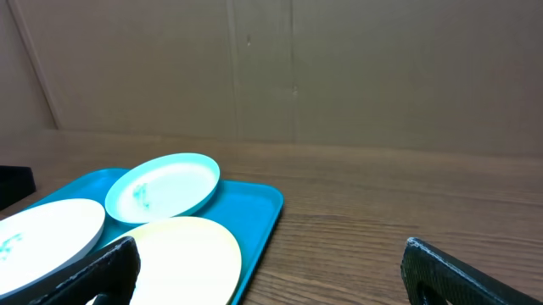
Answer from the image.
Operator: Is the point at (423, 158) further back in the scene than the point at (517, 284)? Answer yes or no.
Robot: yes
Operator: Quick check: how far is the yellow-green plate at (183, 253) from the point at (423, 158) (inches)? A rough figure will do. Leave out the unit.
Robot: 18
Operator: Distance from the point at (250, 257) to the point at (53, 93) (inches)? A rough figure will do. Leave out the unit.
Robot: 36
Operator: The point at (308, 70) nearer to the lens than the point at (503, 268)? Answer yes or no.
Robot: no
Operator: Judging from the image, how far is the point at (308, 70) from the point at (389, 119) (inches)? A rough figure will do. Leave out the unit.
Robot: 8
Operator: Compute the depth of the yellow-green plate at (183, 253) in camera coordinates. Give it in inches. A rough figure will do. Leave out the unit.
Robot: 14
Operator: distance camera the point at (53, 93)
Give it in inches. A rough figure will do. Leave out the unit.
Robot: 35
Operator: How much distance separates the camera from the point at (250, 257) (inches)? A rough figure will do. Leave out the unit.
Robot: 13
